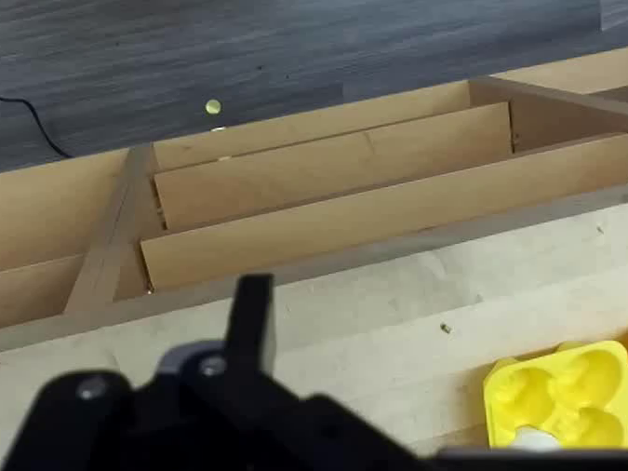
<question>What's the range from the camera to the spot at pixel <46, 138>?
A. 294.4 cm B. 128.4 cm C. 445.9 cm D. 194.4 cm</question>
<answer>B</answer>
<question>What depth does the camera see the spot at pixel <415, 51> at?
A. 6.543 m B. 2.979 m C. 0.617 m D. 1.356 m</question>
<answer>D</answer>
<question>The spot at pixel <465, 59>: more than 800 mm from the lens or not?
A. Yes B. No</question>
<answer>A</answer>
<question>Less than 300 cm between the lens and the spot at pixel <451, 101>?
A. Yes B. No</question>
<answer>A</answer>
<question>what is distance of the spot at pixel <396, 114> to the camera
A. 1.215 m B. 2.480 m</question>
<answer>A</answer>
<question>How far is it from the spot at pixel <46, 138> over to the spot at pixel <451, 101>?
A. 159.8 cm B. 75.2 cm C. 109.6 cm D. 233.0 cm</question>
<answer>B</answer>
